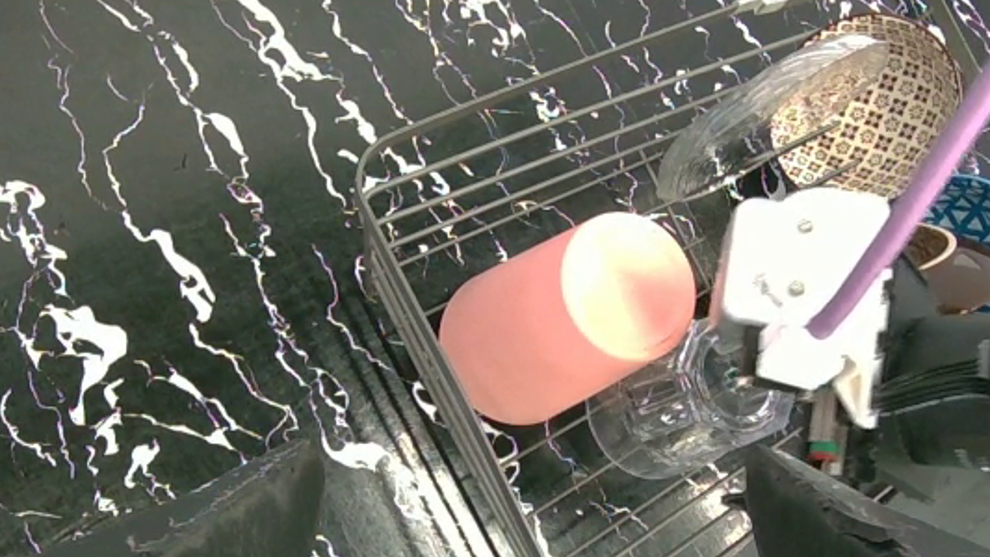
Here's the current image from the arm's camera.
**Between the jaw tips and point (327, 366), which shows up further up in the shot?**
point (327, 366)

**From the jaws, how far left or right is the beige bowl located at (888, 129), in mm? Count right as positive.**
217

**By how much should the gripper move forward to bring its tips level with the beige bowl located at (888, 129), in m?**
0.333

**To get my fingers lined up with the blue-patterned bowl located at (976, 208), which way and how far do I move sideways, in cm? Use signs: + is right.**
25.9

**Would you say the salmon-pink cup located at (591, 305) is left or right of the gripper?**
right

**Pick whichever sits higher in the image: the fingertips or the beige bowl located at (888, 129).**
the beige bowl located at (888, 129)

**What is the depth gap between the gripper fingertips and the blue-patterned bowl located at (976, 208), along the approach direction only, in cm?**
27.4

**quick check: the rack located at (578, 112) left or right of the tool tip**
right

